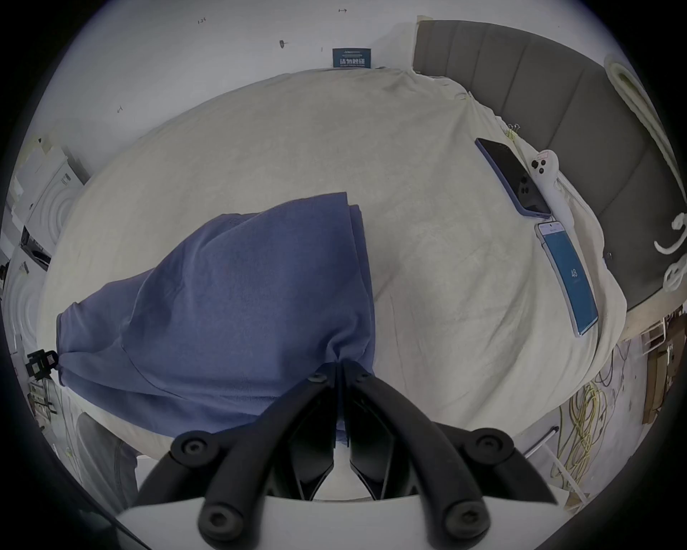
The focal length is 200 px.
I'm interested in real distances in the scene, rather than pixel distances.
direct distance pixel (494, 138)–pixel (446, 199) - 248 millimeters.
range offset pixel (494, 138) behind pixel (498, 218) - 66 millimeters.
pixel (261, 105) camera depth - 342 millimeters.
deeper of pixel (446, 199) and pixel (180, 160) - Pixel (180, 160).
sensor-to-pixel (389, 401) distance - 66 millimeters.
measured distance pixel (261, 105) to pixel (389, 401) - 568 millimeters.
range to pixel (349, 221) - 145 millimeters.
